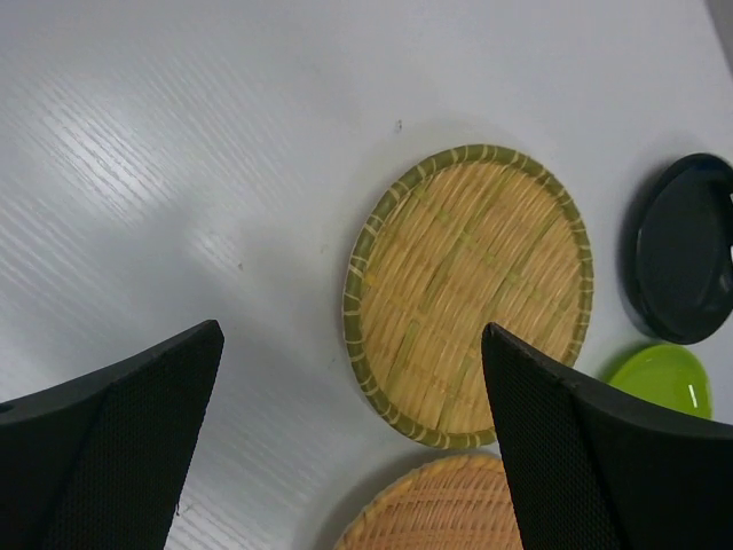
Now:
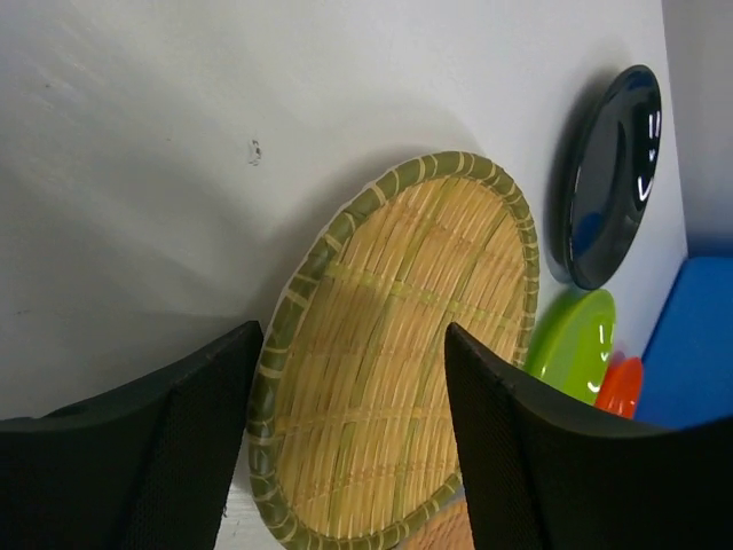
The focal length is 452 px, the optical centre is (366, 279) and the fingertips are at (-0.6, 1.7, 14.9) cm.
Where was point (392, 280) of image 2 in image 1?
[461, 228]
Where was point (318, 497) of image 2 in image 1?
[383, 358]
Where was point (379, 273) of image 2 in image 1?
[452, 217]
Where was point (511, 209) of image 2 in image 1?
[563, 210]
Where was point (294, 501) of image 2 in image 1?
[366, 343]
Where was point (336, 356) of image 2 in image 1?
[413, 261]
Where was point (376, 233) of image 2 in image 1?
[451, 185]
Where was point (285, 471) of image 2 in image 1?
[366, 316]
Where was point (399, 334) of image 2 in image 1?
[464, 276]
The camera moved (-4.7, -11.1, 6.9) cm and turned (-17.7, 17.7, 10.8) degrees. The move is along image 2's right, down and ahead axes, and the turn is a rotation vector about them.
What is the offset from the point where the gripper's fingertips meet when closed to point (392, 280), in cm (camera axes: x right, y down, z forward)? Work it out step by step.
Match in image 1: (461, 228)
Lens distortion: small
Corrected for the turn = (461, 228) rotated by (17.7, -17.7, -10.8) degrees = (295, 73)
Shift in y = 73 − 280 = -207 px
Pixels from centre = 73 − 279 = -206 px
Depth = (focal length × move down − pixels from centre × move ahead) / shift = (452 × (-11.1) − (-206) × 6.9) / (-207) = (-5017.2 − (-1421.4)) / (-207) = -3595.8 / (-207) = 17.4 cm
Right of the camera = (x − centre x) × depth / focal length = (392 − 366) × 17.4 / 452 = 1.0 cm
Down from the camera = (y − centre y) × depth / focal length = (280 − 279) × 17.4 / 452 = 0.0 cm
From the fingertips = (right, down, depth) − fingertips = (1.0, 0.0, 17.4) − (-0.6, 1.7, 14.9) = (1.6, -1.7, 2.5) cm
If I closed now, would that point be between the fingertips? no
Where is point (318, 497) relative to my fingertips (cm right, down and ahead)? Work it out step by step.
Match in image 1: (383, 358)
Lens distortion: small
Corrected for the turn = (383, 358) rotated by (17.7, -17.7, -10.8) degrees = (242, 226)
Shift in y = 226 − 497 = -271 px
Pixels from centre = 226 − 279 = -53 px
Depth = (focal length × move down − pixels from centre × move ahead) / shift = (452 × (-11.1) − (-53) × 6.9) / (-271) = (-5017.2 − (-365.7)) / (-271) = -4651.5 / (-271) = 17.2 cm
Right of the camera = (x − centre x) × depth / focal length = (318 − 366) × 17.2 / 452 = -1.8 cm
Down from the camera = (y − centre y) × depth / focal length = (497 − 279) × 17.2 / 452 = 8.3 cm
From the fingertips = (right, down, depth) − fingertips = (-1.8, 8.3, 17.2) − (-0.6, 1.7, 14.9) = (-1.2, 6.6, 2.3) cm
If I closed now, would that point be between the fingertips? no
